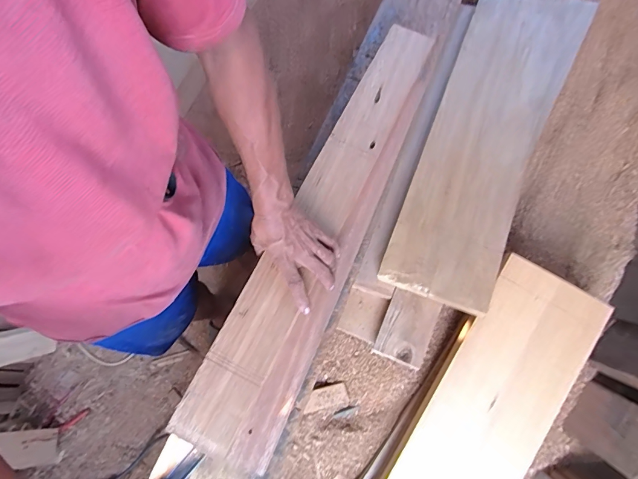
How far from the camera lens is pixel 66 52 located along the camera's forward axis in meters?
0.231

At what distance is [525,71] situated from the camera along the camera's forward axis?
0.875m

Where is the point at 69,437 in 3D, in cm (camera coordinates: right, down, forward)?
(-74.1, 58.7, 112.9)

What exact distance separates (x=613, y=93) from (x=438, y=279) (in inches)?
27.29

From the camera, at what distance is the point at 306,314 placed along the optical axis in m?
0.570

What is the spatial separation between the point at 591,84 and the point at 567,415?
790 millimetres

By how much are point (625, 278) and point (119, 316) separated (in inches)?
38.45

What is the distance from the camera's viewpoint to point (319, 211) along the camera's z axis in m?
0.632

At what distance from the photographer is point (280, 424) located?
1.822 ft

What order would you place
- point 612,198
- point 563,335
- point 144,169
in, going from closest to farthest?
1. point 144,169
2. point 563,335
3. point 612,198

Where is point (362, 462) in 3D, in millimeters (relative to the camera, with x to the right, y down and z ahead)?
(91, 463, 789)

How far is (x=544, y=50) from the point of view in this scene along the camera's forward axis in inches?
34.39

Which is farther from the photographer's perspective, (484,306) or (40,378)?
(40,378)

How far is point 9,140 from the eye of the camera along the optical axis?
0.765 feet

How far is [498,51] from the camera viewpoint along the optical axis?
2.932 ft

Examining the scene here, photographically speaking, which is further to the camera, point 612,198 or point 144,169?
point 612,198

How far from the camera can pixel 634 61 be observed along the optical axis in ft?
3.065

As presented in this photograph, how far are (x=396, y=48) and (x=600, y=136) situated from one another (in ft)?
1.835

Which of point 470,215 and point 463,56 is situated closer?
point 470,215

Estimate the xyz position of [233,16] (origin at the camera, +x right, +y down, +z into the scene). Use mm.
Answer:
(-84, -219, 373)

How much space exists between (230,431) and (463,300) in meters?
0.430

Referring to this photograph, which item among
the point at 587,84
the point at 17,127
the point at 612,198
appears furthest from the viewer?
the point at 587,84

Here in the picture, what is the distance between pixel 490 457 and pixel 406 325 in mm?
279
